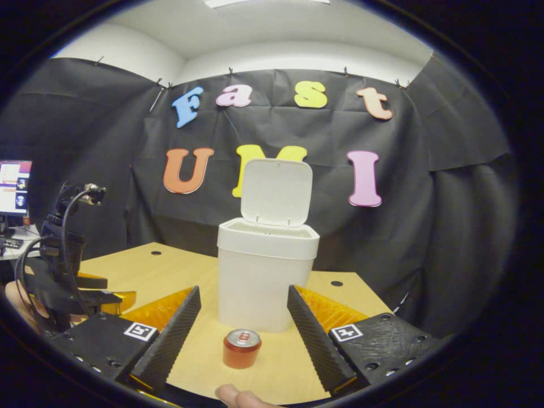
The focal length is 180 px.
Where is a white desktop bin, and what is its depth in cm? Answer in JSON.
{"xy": [266, 239], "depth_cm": 32.4}
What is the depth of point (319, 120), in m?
0.801
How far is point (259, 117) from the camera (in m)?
0.889
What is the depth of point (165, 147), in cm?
101.8
